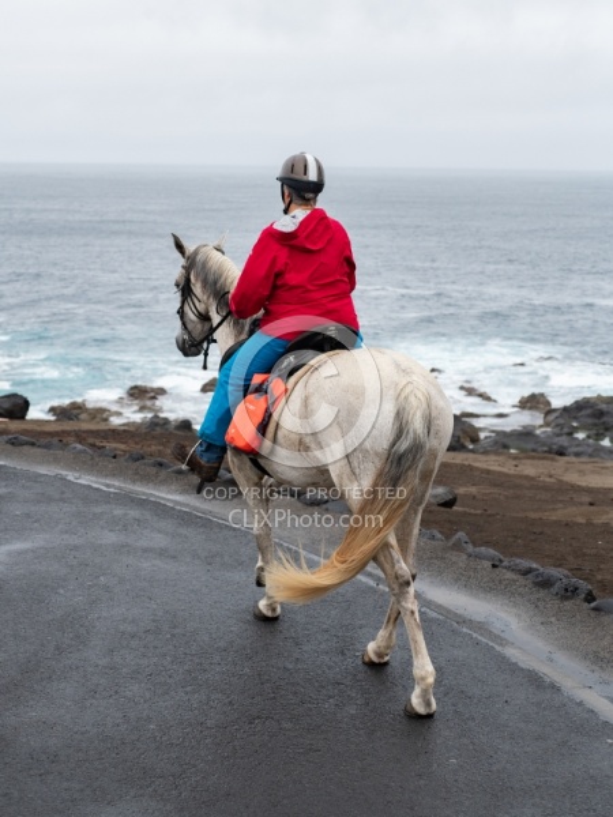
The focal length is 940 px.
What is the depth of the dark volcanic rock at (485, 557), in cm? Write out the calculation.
Edge pixels: (471, 549), (503, 562)
Real span ≈ 37.2 cm
Span in pixels = sqrt((503 - 471)^2 + (562 - 549)^2) = 35 px
Depth = focal length * real span / span in pixels = 940 * 37.2 / 35 = 999.1 cm
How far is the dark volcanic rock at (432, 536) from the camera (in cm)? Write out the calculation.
Edge pixels: (419, 534), (444, 537)
Real span ≈ 28.9 cm
Span in pixels = sqrt((444 - 419)^2 + (537 - 534)^2) = 25 px
Depth = focal length * real span / span in pixels = 940 * 28.9 / 25 = 1086.6 cm
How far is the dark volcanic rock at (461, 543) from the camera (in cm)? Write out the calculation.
Edge pixels: (454, 534), (469, 552)
Real span ≈ 26.1 cm
Span in pixels = sqrt((469 - 454)^2 + (552 - 534)^2) = 23 px
Depth = focal length * real span / span in pixels = 940 * 26.1 / 23 = 1066.7 cm
